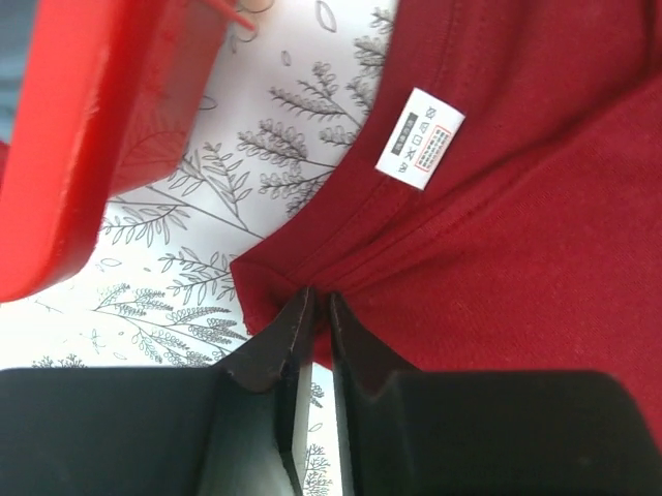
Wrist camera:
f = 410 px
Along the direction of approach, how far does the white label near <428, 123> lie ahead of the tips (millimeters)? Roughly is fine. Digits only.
28
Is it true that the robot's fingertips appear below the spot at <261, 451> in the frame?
no
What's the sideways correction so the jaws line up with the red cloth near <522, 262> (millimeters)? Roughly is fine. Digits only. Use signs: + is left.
-69
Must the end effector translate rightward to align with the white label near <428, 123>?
yes
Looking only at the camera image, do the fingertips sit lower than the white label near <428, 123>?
yes
